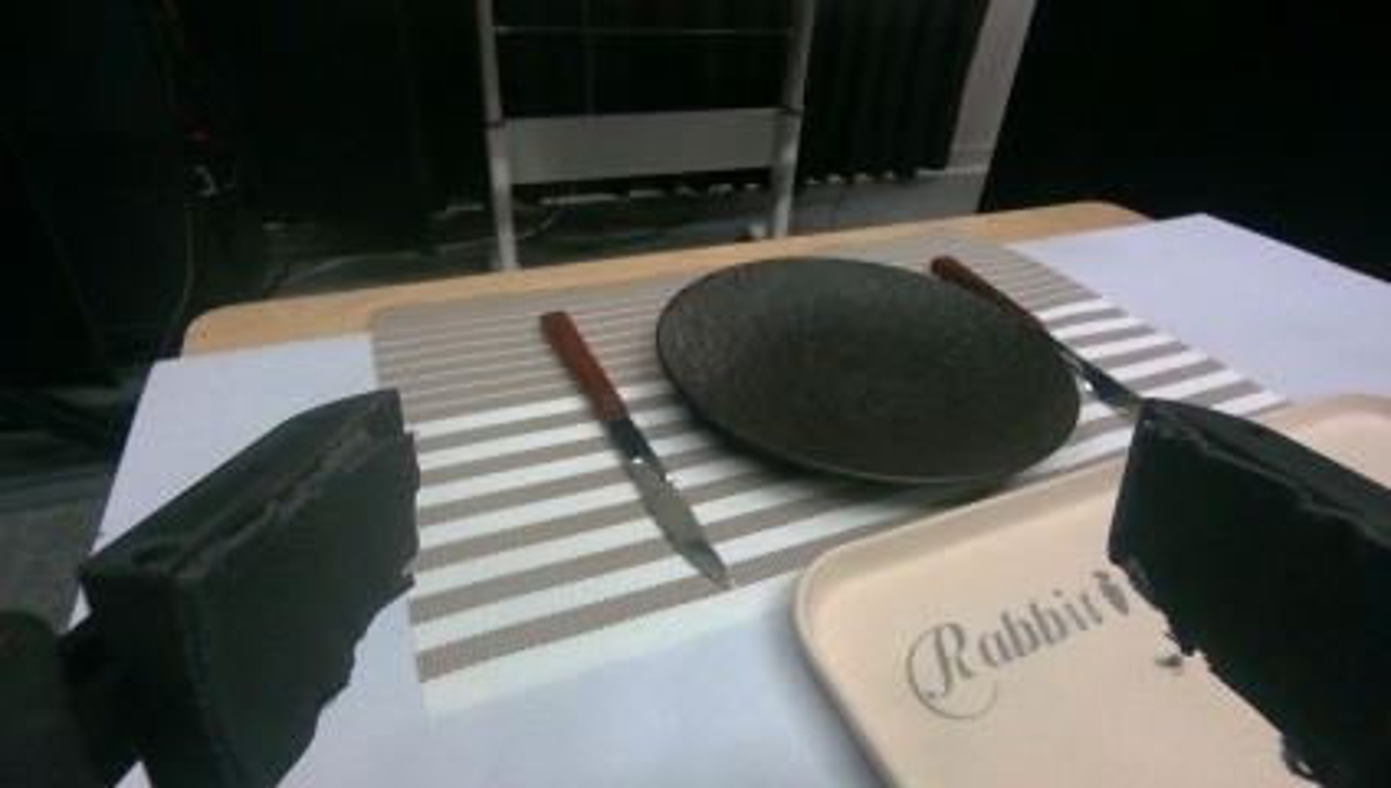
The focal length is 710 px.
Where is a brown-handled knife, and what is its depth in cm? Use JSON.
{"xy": [631, 441], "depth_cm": 31.7}
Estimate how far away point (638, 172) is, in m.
1.812
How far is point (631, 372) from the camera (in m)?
0.371
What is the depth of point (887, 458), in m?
0.307
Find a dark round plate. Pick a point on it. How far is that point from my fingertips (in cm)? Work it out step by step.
Where the fingertips would meet: pixel (760, 436), depth ≈ 11.2 cm
Dark round plate: pixel (864, 362), depth ≈ 37.8 cm
Forward = object depth − fingertip depth = 37.8 − 11.2 = 26.6 cm
Right of the fingertips ≈ 8.1 cm
Down from the fingertips ≈ -2.3 cm
Straight-line distance = √(forward² + right² + down²) = √(26.6² + 8.1² + (-2.3)²) = 27.9 cm
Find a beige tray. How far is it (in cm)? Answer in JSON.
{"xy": [985, 655], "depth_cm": 23.8}
